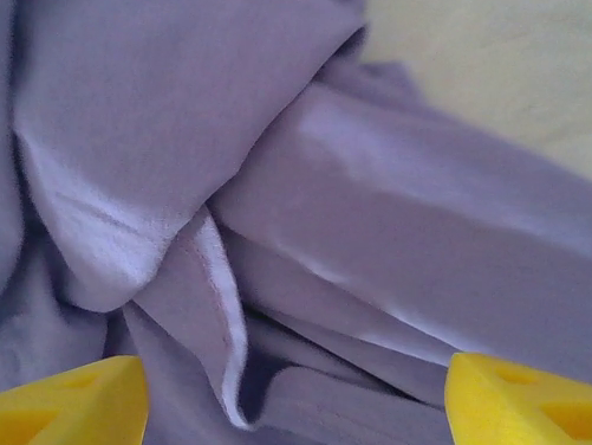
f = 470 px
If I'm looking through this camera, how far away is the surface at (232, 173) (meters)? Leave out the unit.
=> 0.144
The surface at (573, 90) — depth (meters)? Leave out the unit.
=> 0.157
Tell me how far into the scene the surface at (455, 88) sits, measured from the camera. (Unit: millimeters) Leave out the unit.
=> 167
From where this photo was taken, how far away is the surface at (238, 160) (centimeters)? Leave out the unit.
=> 14.4
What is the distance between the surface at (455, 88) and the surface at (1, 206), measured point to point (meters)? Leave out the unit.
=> 0.168
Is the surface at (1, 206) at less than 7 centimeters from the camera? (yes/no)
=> No
